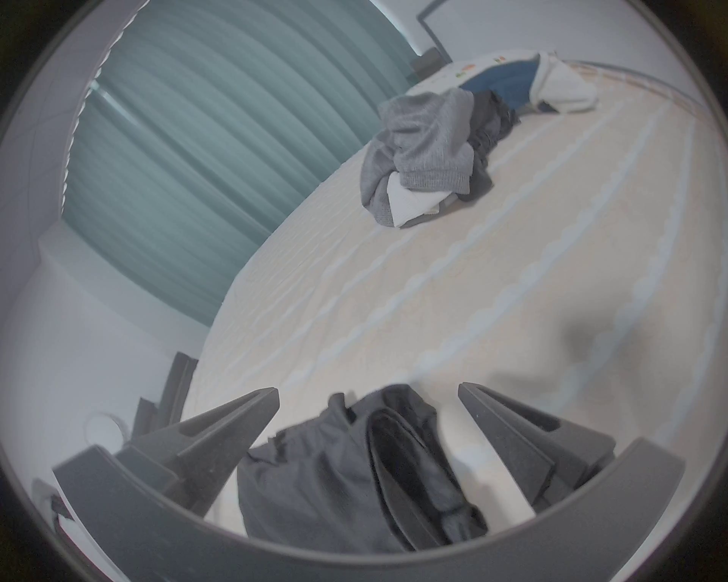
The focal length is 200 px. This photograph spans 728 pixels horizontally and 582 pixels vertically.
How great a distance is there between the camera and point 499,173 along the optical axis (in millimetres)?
204

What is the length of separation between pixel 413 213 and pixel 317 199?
0.74 m

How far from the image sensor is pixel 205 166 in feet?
3.44

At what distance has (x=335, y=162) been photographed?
48.72 inches

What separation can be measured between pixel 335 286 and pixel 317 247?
19.3 centimetres

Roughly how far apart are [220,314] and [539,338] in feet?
4.34

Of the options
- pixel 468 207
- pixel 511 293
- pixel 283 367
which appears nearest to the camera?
pixel 511 293

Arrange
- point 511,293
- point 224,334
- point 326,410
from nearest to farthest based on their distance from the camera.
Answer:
1. point 511,293
2. point 326,410
3. point 224,334

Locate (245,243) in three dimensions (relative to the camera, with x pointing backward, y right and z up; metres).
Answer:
(-1.528, -1.023, 0.418)

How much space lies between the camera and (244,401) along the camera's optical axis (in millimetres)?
67

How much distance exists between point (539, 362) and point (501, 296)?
0.06 metres

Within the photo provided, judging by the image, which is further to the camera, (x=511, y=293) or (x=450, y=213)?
(x=450, y=213)

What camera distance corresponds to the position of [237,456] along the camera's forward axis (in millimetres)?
53

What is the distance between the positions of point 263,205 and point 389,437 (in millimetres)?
1655

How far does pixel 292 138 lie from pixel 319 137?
0.603 feet

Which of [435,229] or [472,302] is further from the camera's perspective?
[435,229]

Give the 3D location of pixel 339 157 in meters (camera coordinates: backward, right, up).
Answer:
(-1.217, -0.165, 0.946)

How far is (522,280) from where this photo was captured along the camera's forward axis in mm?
132

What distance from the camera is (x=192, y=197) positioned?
1165 millimetres

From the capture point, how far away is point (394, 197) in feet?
0.85

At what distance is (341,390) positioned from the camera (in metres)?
0.19

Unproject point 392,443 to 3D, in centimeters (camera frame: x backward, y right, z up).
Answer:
(-11.6, 2.0, -10.6)

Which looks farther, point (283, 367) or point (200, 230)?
point (200, 230)
